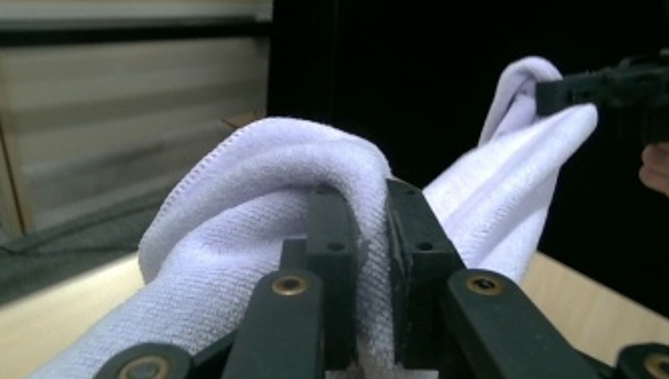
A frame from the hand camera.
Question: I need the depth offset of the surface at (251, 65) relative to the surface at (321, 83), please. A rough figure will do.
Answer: About 56 cm.

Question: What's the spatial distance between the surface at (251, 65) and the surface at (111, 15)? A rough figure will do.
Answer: About 93 cm.

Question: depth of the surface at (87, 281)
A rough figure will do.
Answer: About 42 cm.

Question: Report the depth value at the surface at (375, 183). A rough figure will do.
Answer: About 11 cm.

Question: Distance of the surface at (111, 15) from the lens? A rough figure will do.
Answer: About 100 cm.

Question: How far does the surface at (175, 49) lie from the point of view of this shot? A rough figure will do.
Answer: About 155 cm.

